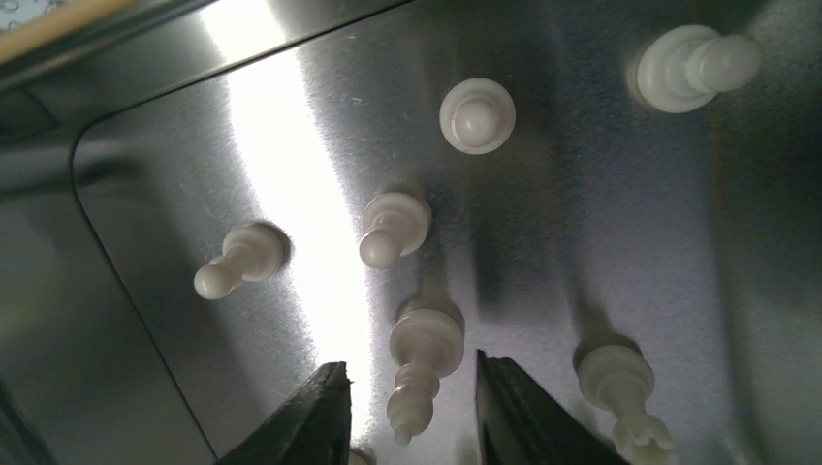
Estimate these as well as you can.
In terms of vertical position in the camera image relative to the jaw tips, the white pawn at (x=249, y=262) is further up.
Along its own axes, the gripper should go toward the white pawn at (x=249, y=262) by 4 cm to the left and 2 cm up.
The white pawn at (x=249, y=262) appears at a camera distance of 10 cm.
